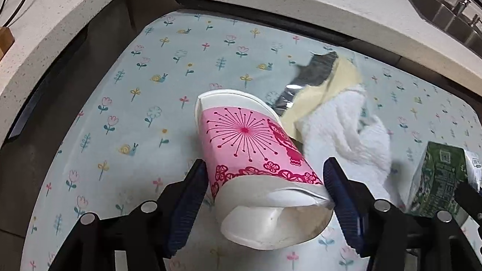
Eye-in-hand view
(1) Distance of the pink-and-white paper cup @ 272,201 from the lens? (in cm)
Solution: 8.3
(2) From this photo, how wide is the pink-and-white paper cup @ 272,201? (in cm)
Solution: 4.8
